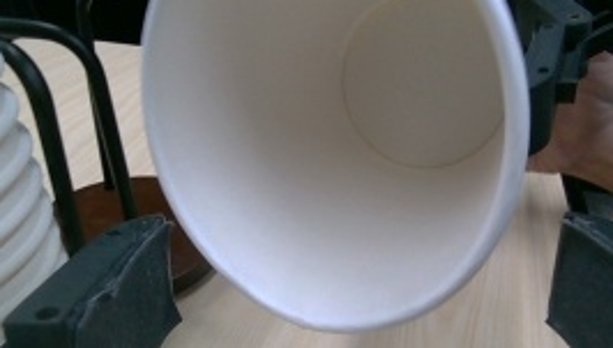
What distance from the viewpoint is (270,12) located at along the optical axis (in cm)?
12.9

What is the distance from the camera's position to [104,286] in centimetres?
6.9

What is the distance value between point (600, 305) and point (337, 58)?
99 millimetres

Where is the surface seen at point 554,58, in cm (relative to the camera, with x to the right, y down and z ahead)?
(7.0, -3.2, 14.1)

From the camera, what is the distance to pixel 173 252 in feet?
0.846

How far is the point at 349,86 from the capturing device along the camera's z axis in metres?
0.153

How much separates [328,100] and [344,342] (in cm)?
12.3

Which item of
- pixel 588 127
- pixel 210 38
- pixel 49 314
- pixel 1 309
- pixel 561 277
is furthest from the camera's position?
pixel 588 127

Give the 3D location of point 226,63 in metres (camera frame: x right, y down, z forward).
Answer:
(-0.020, -0.028, 0.128)

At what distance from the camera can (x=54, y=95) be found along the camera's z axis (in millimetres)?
452

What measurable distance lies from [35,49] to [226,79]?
0.521m

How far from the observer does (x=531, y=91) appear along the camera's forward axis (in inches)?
5.22

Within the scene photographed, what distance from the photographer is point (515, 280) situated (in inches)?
10.51

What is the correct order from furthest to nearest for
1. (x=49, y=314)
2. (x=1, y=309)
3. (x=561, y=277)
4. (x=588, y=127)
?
(x=588, y=127), (x=1, y=309), (x=561, y=277), (x=49, y=314)

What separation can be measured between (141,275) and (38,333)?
0.021 meters

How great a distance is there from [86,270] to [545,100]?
120 mm

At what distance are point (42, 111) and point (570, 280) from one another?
15.3 cm

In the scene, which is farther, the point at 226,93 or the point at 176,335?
the point at 176,335

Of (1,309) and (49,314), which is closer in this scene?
(49,314)

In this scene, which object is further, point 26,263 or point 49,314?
point 26,263

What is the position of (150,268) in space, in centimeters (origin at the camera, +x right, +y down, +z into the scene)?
(-2.6, 1.6, 8.4)

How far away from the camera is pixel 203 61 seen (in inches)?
4.85

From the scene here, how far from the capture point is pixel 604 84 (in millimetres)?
234
